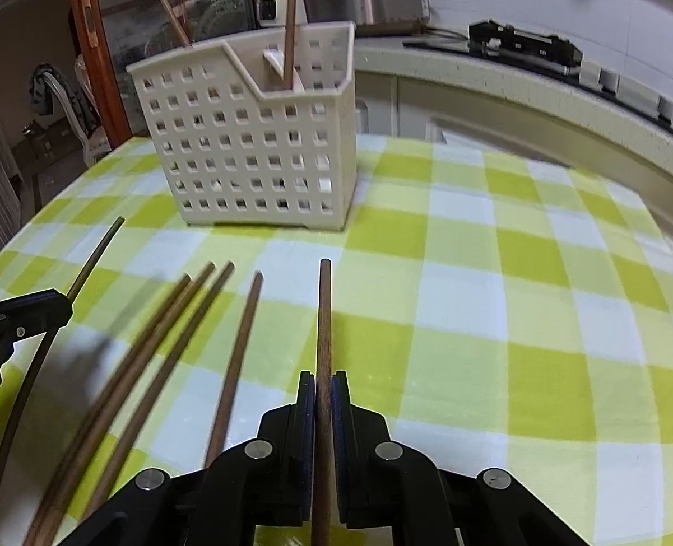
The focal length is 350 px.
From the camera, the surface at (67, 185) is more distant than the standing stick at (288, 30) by 2.236 m.
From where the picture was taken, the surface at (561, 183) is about 0.321 m away.
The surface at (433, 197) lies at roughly 0.295 m from the camera.
